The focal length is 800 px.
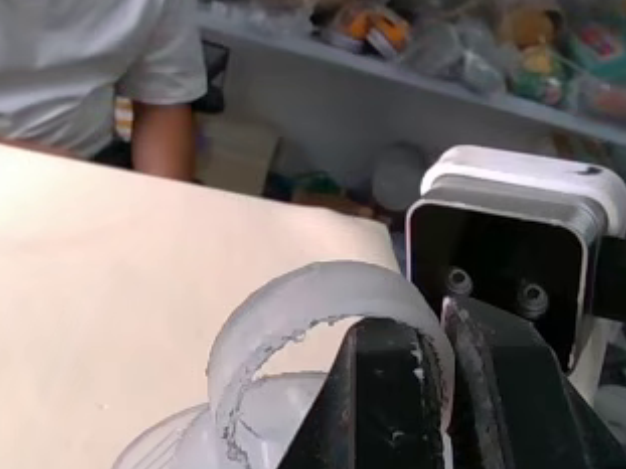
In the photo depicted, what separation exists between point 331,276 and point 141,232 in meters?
0.490

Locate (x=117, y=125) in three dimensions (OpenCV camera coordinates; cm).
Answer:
(-27.1, -15.1, 112.9)

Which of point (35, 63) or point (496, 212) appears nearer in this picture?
point (496, 212)

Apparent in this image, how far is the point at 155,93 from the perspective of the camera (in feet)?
3.613

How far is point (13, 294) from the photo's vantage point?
471 millimetres

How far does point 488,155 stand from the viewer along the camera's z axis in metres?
0.185

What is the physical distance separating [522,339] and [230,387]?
3.6 centimetres

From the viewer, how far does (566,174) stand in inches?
6.90

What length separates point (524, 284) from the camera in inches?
6.82

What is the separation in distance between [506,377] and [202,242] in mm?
516

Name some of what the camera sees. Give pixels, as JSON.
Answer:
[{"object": "white plunger", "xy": [302, 345]}]

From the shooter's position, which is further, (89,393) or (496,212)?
(89,393)

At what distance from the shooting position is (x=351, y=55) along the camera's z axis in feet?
4.767

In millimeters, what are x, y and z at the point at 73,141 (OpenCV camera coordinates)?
(-307, -118, 1043)

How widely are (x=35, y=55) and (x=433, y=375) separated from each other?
37.90 inches

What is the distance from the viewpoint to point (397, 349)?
8.1cm

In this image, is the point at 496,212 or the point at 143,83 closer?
the point at 496,212

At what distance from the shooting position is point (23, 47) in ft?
3.089
